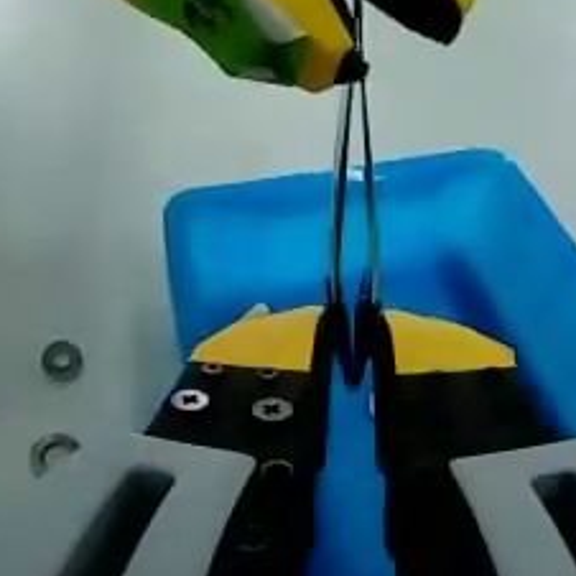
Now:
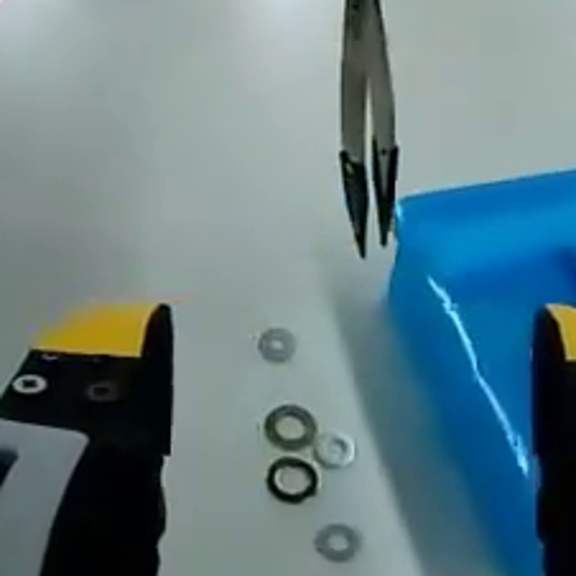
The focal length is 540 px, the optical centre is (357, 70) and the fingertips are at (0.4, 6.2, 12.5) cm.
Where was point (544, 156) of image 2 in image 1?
[430, 137]
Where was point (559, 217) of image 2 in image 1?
[430, 212]
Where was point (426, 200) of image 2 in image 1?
[222, 191]
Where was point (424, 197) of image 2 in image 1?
[219, 189]
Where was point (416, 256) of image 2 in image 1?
[201, 255]
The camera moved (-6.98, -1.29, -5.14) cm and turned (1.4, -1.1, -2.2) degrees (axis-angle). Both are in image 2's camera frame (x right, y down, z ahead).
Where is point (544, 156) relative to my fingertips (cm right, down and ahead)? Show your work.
In image 1: (430, 137)
Lens distortion: too large to triangulate
Depth by eye ≈ 33.4 cm
Right of the camera ≈ 12.2 cm
Down from the camera ≈ 5.7 cm
Offset = (right, down, depth) − fingertips = (12.2, 5.7, 33.4) − (0.4, 6.2, 12.5) = (11.8, -0.5, 20.9) cm
Between the fingers? no
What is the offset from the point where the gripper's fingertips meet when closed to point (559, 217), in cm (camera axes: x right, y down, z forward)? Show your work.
In image 1: (430, 212)
Lens distortion: too large to triangulate
Depth by eye ≈ 24.6 cm
Right of the camera ≈ 10.0 cm
Down from the camera ≈ 7.3 cm
Offset = (right, down, depth) − fingertips = (10.0, 7.3, 24.6) − (0.4, 6.2, 12.5) = (9.6, 1.1, 12.1) cm
Between the fingers? no
